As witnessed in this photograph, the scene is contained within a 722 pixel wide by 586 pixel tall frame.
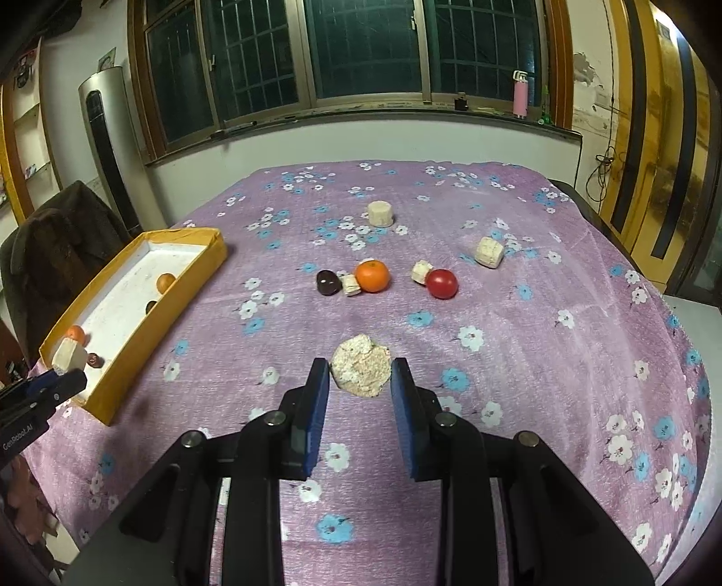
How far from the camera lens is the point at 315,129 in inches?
46.47

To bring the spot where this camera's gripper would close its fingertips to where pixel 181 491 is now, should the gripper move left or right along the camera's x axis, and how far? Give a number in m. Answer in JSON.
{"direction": "left", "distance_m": 0.041}

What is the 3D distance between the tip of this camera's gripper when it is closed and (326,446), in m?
0.083

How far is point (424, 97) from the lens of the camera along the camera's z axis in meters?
1.023

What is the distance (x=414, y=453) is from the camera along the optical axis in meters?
0.064

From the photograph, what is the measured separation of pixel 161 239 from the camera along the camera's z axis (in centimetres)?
40.1

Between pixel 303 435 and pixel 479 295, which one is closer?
pixel 303 435

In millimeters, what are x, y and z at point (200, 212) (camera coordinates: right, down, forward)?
(-360, -194, 543)

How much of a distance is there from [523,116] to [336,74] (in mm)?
936

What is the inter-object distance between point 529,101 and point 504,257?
1.180 m

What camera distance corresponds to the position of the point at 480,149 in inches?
41.21

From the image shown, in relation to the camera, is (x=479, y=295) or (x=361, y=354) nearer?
(x=361, y=354)

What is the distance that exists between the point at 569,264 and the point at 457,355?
21.4 cm

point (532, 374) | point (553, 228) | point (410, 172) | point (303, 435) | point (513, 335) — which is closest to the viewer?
point (303, 435)

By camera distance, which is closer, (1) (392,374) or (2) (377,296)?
(1) (392,374)

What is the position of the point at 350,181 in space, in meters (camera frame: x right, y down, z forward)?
(-0.015, -0.247, 0.557)

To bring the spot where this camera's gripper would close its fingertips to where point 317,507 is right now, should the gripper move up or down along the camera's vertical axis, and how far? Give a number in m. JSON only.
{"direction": "down", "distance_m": 0.097}

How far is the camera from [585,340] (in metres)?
0.192

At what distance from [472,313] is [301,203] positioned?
1.237ft

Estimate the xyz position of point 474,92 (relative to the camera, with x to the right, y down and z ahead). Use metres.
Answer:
(0.588, -1.037, 1.027)

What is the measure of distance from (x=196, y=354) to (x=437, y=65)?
1437 millimetres

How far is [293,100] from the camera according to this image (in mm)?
1253

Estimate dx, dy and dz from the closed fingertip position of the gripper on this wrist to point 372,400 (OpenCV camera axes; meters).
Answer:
(0.010, 0.041, 0.068)

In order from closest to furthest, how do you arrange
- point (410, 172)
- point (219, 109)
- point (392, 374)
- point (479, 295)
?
point (392, 374) < point (479, 295) < point (410, 172) < point (219, 109)

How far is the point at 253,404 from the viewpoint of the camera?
0.659 feet

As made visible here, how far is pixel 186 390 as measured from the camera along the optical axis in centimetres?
21.2

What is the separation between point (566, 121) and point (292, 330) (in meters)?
1.403
